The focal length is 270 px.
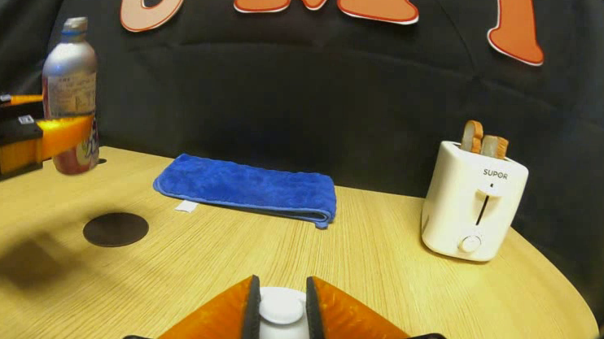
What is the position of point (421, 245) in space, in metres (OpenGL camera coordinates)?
(0.175, -0.123, -0.335)

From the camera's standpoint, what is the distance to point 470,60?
38.2 centimetres

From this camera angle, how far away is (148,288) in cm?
18.7

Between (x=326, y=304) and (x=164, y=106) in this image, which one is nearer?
(x=326, y=304)

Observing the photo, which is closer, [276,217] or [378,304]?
[378,304]

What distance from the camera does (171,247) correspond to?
0.855ft

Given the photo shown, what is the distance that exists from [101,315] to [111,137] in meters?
0.687

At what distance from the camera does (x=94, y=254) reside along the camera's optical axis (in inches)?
8.10

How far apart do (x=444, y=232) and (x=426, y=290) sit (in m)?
0.097

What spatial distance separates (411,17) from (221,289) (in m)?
0.554

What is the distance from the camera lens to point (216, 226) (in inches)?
12.97

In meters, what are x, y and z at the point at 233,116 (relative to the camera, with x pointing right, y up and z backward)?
(-0.145, 0.128, -0.529)

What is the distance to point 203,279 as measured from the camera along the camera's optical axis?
0.221 m

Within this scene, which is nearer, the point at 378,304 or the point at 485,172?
the point at 378,304

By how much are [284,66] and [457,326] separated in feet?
1.730

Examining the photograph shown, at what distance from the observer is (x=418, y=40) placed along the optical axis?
0.393 metres

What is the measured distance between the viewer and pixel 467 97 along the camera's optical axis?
0.414 metres
